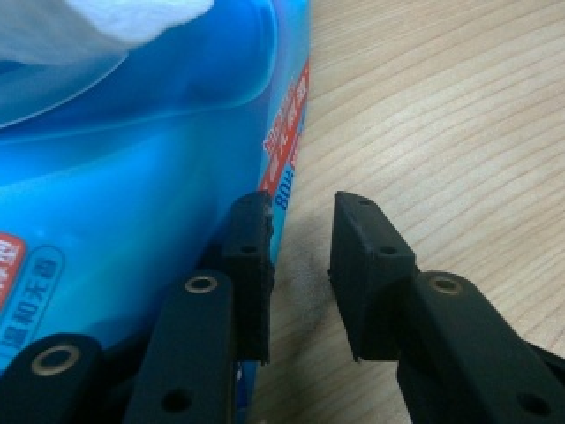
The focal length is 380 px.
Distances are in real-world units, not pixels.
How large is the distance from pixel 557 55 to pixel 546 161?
0.175 feet

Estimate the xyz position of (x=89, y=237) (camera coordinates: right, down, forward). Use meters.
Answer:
(-0.032, 0.004, 0.062)

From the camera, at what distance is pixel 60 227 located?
2.36 inches

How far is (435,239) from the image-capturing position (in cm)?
11.8

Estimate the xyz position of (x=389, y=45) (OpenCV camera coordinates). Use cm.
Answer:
(4.4, -6.9, 16.0)

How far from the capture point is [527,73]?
14.9 cm

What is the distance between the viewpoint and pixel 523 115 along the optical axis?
0.139 m

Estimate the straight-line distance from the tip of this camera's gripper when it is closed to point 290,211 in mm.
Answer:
14

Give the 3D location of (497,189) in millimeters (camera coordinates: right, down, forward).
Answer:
(69, -7, 125)

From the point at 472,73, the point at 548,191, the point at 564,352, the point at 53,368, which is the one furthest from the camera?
the point at 472,73

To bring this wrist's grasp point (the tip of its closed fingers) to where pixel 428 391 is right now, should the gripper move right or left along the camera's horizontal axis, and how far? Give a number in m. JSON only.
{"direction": "right", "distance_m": 0.020}

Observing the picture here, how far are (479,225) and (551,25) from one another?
103mm

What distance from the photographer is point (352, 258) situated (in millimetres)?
82

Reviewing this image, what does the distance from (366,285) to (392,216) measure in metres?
0.054

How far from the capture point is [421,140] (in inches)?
5.36

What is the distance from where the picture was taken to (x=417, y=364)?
2.72 inches

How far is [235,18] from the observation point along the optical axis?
0.083 m

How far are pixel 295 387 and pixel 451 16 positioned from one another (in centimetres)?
16.1

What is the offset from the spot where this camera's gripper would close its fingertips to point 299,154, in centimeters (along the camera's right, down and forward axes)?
(0.1, -2.8, 2.2)

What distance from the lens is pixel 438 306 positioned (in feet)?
0.211

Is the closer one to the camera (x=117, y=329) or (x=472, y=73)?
(x=117, y=329)

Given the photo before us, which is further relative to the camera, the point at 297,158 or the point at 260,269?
the point at 297,158

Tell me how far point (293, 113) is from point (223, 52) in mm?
33

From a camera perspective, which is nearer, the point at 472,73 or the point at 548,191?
the point at 548,191

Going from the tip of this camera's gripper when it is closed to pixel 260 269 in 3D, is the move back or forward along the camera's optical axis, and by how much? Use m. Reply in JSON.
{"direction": "back", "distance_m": 0.042}

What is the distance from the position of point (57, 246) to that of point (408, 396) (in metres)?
0.068

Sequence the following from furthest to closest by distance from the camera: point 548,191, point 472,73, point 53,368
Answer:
point 472,73 > point 548,191 > point 53,368
